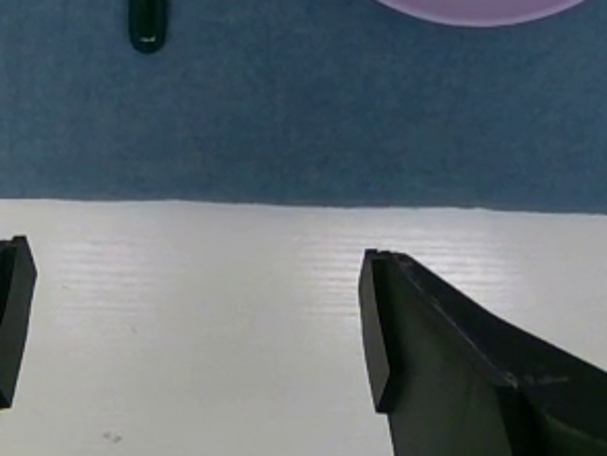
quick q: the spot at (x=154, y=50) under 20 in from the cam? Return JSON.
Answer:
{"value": true}
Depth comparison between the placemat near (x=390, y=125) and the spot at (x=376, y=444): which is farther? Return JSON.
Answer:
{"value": "spot at (x=376, y=444)"}
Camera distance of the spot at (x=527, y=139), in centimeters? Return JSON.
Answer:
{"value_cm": 38.6}
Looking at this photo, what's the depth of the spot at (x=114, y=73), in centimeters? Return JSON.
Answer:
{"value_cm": 33.0}
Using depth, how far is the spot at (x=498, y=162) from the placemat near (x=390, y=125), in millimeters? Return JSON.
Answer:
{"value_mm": 57}
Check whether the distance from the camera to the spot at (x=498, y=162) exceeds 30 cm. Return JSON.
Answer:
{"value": true}
